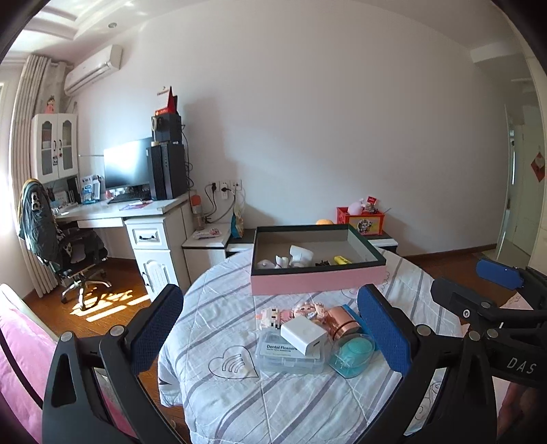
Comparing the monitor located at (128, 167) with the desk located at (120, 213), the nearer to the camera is the desk.
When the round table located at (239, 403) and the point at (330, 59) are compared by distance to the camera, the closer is the round table located at (239, 403).
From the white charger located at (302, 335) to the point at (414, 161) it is 186 centimeters.
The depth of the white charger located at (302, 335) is 23 centimeters.
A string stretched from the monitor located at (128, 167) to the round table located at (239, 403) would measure 174 centimeters.
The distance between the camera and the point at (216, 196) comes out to 157 centimeters.
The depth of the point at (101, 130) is 141 centimeters.
